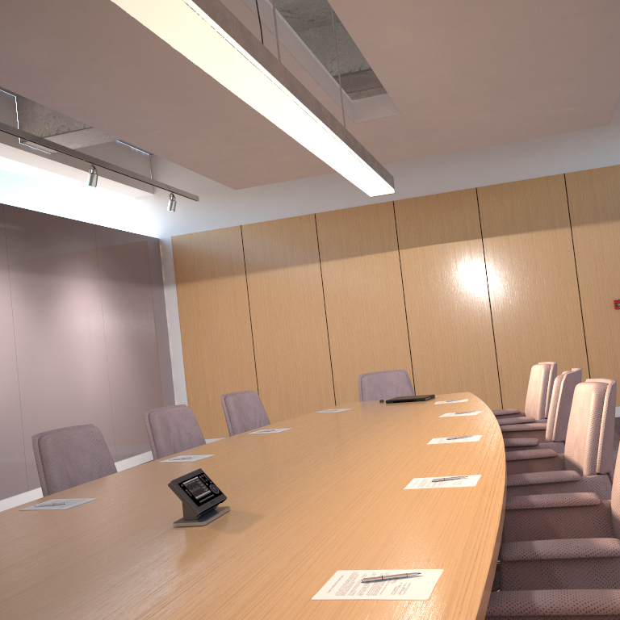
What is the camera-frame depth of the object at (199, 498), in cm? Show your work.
Edges: (174, 522), (224, 500)
Real size parallel to the image plane ≈ 17.0 cm
Apparent size = sqrt((224 - 174)^2 + (522 - 500)^2) = 55 px
Focal length ≈ 720 px
Distance = focal length * real size / apparent size = 720 * 17.0 / 55 = 222.5 cm
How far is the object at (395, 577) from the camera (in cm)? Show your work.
Edges: (361, 580), (421, 574)
Real size parallel to the image plane ≈ 12.2 cm
Apparent size = sqrt((421 - 361)^2 + (580 - 574)^2) = 60 px
Distance = focal length * real size / apparent size = 720 * 12.2 / 60 = 146.4 cm
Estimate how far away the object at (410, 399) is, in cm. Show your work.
Edges: (385, 400), (434, 397)
Real size parallel to the image plane ≈ 37.9 cm
Apparent size = sqrt((434 - 385)^2 + (400 - 397)^2) = 49 px
Distance = focal length * real size / apparent size = 720 * 37.9 / 49 = 556.9 cm
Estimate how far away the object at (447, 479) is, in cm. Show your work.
Edges: (431, 480), (467, 476)
Real size parallel to the image plane ≈ 12.2 cm
Apparent size = sqrt((467 - 431)^2 + (480 - 476)^2) = 36 px
Distance = focal length * real size / apparent size = 720 * 12.2 / 36 = 244.0 cm
